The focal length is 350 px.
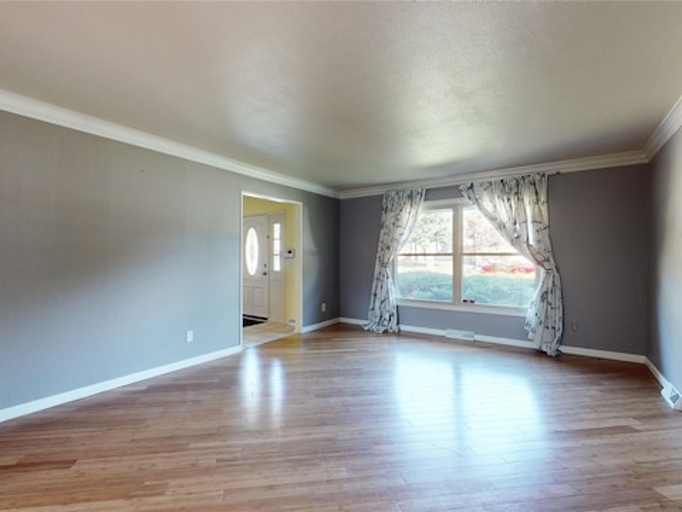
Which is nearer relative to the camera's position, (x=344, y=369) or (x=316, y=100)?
(x=316, y=100)

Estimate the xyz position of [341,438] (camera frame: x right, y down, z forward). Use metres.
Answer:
(-0.01, 1.29, 2.51)

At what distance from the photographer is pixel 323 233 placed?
20.8 feet

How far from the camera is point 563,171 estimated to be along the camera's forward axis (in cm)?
491

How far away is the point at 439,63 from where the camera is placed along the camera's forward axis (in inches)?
89.7

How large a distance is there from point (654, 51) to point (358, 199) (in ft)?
14.7

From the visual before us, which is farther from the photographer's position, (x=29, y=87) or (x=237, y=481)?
(x=29, y=87)

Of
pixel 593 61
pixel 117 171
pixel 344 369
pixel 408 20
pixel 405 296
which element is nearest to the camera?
pixel 408 20

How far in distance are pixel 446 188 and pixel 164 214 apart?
4115mm

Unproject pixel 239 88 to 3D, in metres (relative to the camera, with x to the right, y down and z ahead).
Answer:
(-0.75, -1.20, 2.49)

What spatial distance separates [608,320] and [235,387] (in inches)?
179

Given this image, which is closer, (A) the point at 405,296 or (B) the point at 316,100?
(B) the point at 316,100

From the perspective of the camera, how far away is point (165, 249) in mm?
3684

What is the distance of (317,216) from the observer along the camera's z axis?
6178 millimetres

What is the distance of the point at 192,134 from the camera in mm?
3399

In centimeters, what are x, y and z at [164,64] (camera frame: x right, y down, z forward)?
(-113, -121, 214)

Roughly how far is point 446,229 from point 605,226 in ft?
6.30

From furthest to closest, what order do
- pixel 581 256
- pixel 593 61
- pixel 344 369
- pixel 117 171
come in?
pixel 581 256
pixel 344 369
pixel 117 171
pixel 593 61

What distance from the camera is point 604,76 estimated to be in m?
2.57

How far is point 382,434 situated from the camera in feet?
8.53

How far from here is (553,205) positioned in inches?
197

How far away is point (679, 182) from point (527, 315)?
231cm

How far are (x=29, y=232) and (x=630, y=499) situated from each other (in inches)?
171
